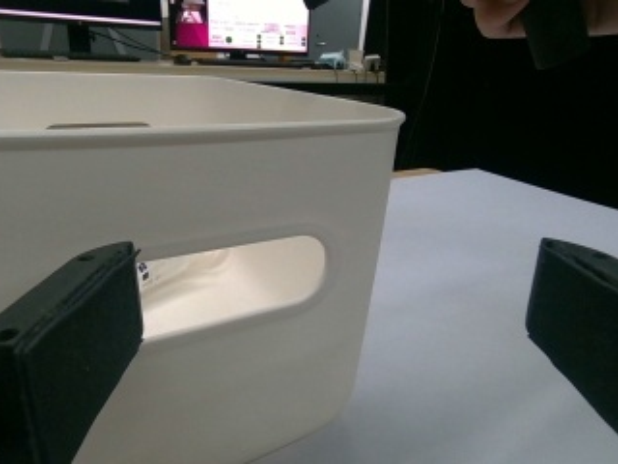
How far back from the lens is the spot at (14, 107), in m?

About 0.28 m

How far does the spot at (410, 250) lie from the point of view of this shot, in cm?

About 41 cm

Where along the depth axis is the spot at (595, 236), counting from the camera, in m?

About 0.47 m

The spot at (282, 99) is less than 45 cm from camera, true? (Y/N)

Y

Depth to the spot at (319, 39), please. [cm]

About 278 cm

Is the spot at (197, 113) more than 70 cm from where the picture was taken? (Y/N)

N

